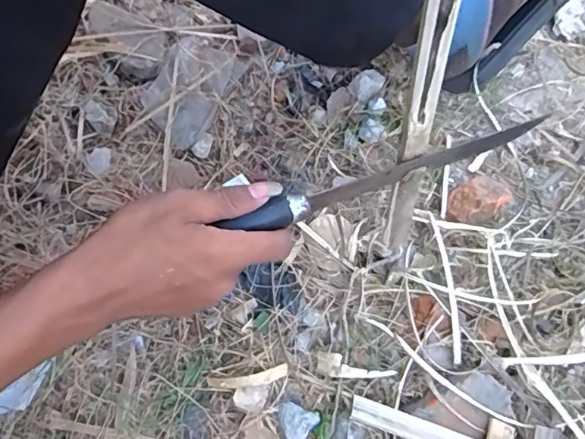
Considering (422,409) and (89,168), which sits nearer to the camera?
(422,409)

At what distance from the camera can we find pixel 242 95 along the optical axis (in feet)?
1.814

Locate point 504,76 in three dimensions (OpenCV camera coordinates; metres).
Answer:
(0.239, -0.161, 0.571)

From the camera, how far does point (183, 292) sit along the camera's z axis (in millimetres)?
313

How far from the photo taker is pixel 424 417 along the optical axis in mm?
401

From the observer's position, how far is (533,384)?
0.426m

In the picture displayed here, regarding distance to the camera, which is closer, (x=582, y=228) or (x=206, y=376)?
(x=206, y=376)

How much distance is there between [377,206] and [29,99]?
0.306 m

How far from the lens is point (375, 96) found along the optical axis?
51.2cm

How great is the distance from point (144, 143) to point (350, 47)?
0.237 meters

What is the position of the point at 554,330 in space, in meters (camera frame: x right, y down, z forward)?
(0.240, 0.102, 0.462)

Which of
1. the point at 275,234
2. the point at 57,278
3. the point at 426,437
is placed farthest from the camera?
the point at 426,437

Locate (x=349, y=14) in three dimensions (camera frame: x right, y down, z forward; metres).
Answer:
(0.043, -0.154, 0.383)

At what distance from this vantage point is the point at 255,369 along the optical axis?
409mm

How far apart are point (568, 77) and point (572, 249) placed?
0.205 meters

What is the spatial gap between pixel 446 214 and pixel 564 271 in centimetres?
12.1

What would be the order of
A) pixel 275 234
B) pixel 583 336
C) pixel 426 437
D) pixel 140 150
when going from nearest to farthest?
1. pixel 275 234
2. pixel 426 437
3. pixel 583 336
4. pixel 140 150

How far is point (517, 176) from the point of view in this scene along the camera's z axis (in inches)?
20.74

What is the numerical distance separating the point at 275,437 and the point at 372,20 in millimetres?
336

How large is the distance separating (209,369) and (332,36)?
0.286m

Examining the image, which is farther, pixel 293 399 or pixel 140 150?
pixel 140 150

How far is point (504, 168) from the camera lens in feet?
1.730

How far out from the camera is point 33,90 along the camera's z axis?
13.28 inches
